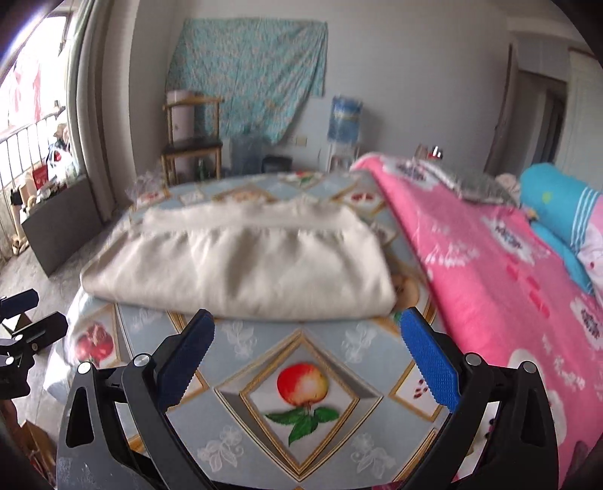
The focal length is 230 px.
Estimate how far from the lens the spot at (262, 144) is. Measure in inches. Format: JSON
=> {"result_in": 71.6}
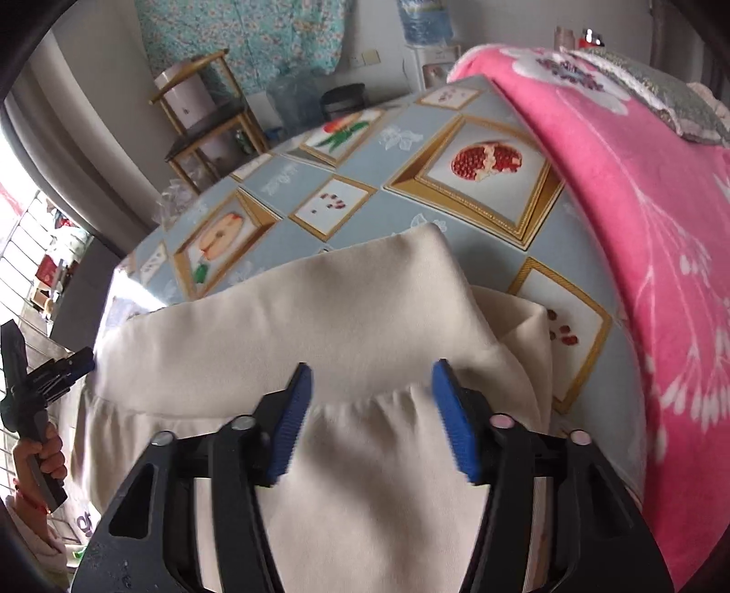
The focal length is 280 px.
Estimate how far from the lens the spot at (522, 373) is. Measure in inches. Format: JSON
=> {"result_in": 4.3}
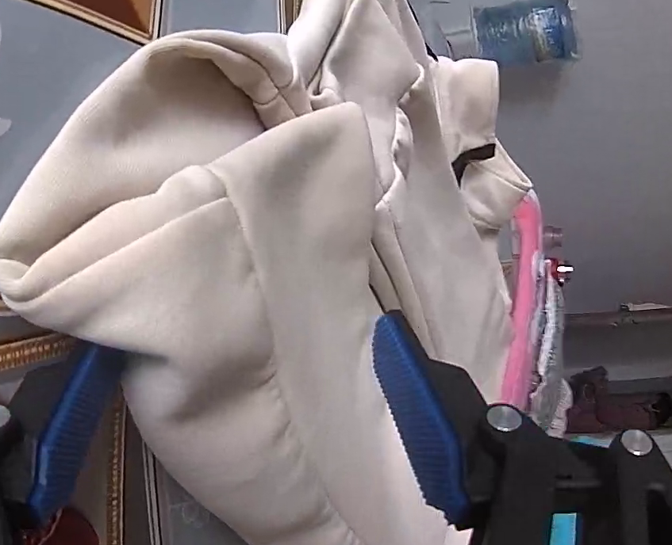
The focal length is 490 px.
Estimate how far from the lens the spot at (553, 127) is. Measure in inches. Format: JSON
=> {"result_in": 79.6}
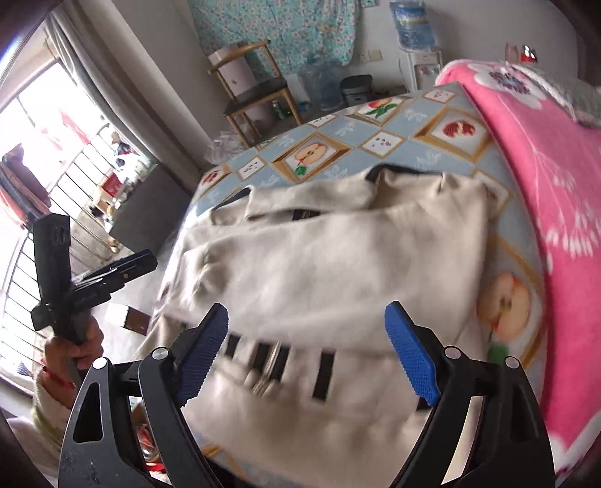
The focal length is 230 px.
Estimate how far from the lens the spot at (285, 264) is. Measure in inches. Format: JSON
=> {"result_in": 11.9}
